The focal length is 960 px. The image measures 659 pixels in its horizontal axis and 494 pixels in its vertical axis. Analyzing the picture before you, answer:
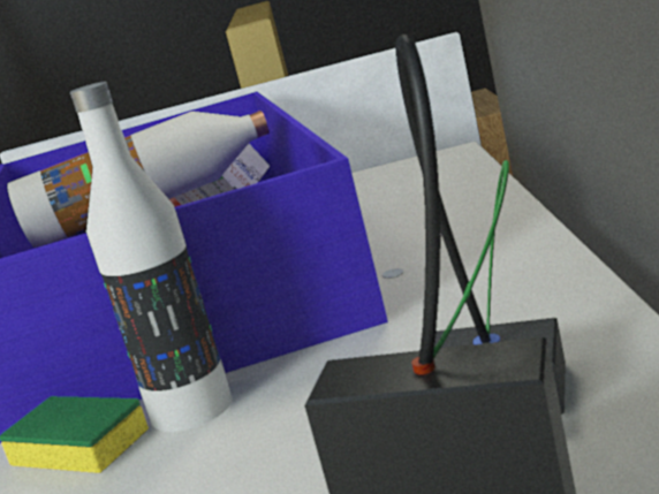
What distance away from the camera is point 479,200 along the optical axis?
4.062 ft

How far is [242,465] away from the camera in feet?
2.451

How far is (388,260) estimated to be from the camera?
110.9 centimetres

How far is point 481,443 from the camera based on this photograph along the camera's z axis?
1.676ft

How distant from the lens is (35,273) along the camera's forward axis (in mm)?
855

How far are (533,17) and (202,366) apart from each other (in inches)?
25.07

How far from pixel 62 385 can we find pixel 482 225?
52.7 centimetres

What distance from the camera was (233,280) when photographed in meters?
0.897

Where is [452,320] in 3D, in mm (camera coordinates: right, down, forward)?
(67, 40, 528)

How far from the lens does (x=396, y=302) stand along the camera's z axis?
986 millimetres

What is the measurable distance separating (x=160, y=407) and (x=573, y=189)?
624mm

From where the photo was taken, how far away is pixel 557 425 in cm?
52.1

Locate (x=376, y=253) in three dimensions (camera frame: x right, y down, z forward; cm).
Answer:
(5.5, 0.8, 114.2)

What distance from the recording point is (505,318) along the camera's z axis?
888 mm

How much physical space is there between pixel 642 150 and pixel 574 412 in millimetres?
316

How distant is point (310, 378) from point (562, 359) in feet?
0.750

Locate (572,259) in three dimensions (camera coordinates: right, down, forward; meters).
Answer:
(0.245, 0.013, 0.982)
